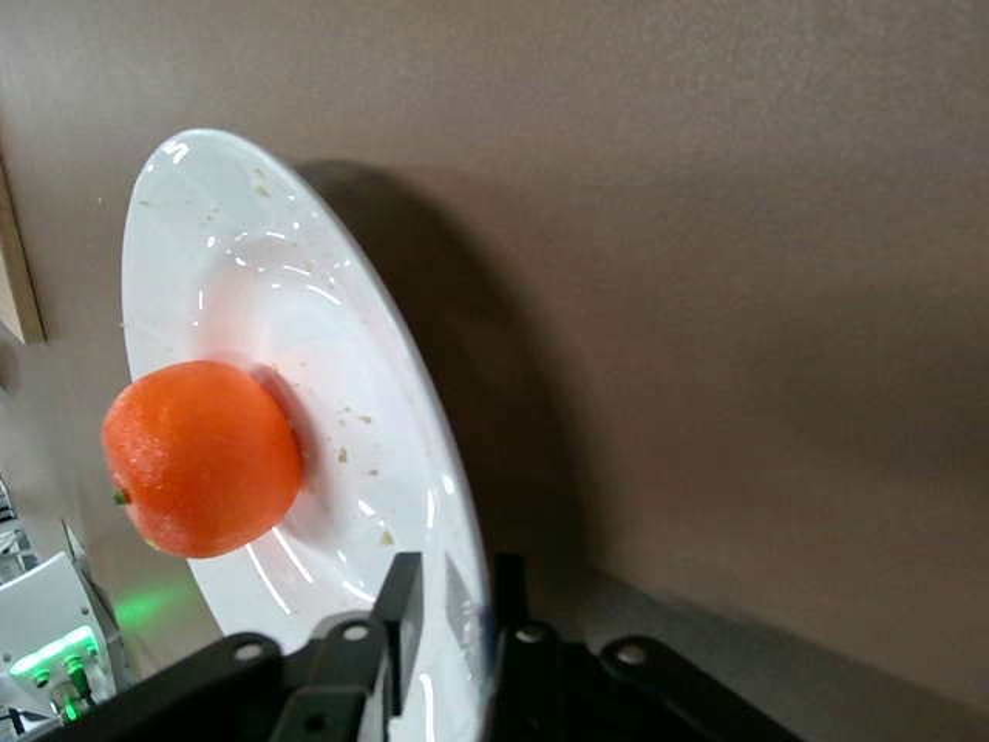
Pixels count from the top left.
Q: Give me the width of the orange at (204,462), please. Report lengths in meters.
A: 0.061 m, roughly.
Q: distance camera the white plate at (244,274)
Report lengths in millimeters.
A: Maybe 206 mm.
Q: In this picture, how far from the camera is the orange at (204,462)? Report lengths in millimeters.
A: That's 196 mm.
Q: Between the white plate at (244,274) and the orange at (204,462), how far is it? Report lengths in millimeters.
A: approx 65 mm
